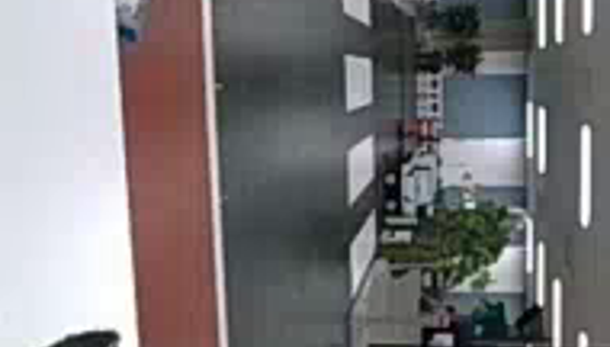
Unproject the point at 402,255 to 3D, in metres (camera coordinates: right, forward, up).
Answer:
(1.248, 8.718, -1.030)

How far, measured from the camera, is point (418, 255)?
28.658 ft

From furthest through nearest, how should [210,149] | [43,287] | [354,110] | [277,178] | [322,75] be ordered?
[354,110] > [322,75] > [277,178] > [210,149] > [43,287]

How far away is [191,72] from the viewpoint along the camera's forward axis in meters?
2.96

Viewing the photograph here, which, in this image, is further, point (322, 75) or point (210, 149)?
point (322, 75)

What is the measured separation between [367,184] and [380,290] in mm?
1265

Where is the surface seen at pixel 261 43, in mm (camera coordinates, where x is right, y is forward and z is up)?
(-233, 3963, 733)

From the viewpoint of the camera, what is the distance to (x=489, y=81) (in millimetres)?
10647

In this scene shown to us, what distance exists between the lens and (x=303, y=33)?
4.94 m

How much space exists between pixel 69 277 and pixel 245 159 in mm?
3131

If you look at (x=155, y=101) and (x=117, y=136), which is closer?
(x=117, y=136)

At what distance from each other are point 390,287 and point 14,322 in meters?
8.45

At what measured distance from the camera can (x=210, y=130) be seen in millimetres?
3174

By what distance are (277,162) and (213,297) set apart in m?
1.29

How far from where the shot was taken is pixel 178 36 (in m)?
2.84

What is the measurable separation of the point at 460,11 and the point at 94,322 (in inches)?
418.67

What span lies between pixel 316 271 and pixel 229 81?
7.320ft

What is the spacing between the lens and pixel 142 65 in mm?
2536

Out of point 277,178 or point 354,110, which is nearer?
point 277,178

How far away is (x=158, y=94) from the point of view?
8.762ft

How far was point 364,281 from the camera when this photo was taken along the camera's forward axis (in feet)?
24.63

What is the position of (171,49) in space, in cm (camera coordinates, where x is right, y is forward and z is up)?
(-50.7, 277.5, 48.2)

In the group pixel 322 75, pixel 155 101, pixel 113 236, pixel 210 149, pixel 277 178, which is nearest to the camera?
pixel 113 236
